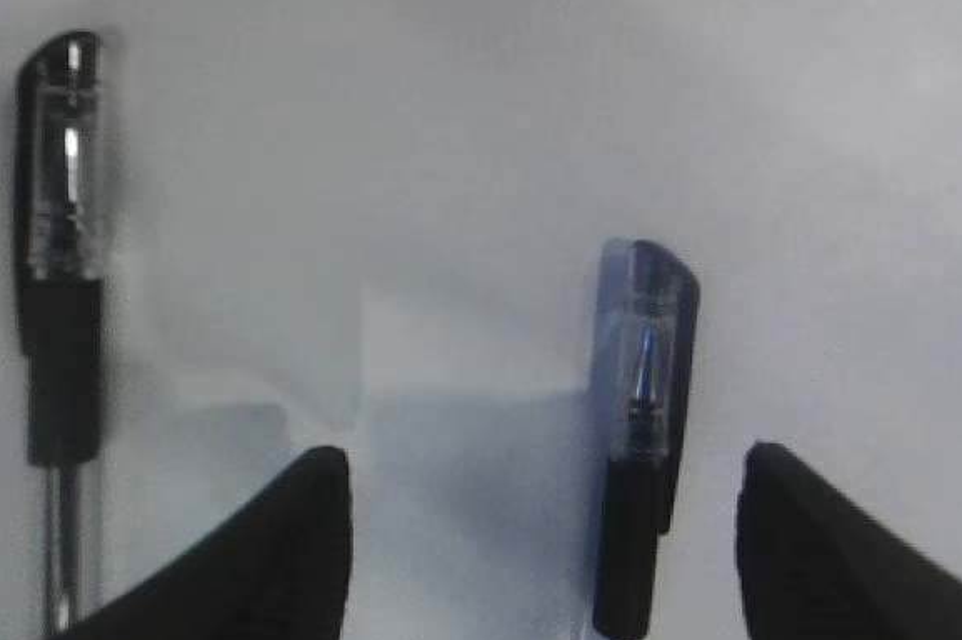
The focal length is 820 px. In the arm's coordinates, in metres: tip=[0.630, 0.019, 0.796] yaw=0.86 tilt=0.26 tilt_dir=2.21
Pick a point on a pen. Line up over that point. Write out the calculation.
Pen: at (57, 152)
Spot straight below the gripper: (537, 455)
Error right in the picture ≈ -0.075 m
Error up in the picture ≈ 0.050 m
Picture right, in the arm's axes = (cos(yaw), sin(yaw)) = (cos(0.86), sin(0.86)) = (0.652, 0.758)
Picture up, in the arm's axes = (-sin(yaw), cos(yaw)) = (-0.758, 0.652)
Move = error right × picture right + error up × picture up = -0.075 × (0.652, 0.758) + 0.050 × (-0.758, 0.652) = (-0.087, -0.024) m
New position = tip + move = (0.630, 0.019) + (-0.087, -0.024) = (0.543, -0.005) m
Length of the move = √((-0.087)² + (-0.024)²) = 0.090 m
Lined up already (within 0.02 m)? 0.090 ≥ 0.02, so no
